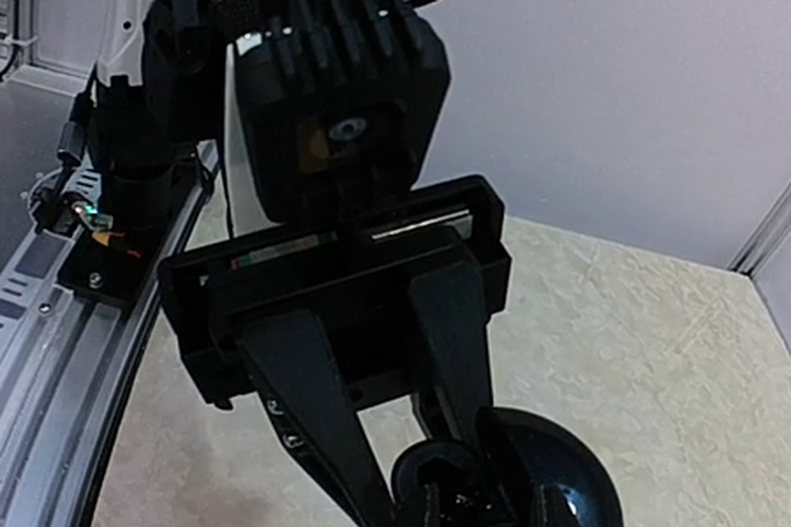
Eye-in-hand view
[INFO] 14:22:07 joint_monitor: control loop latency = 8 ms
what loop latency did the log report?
The log reported a control loop latency of 8 ms.
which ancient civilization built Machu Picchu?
the Inca
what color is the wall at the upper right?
It's a pale greyish lavender.
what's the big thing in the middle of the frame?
a black robot gripper
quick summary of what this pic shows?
A black two-fingered robot gripper with dark rounded objects at its fingertips, above a pale textured surface, with a metal rail on the left and plain walls behind.
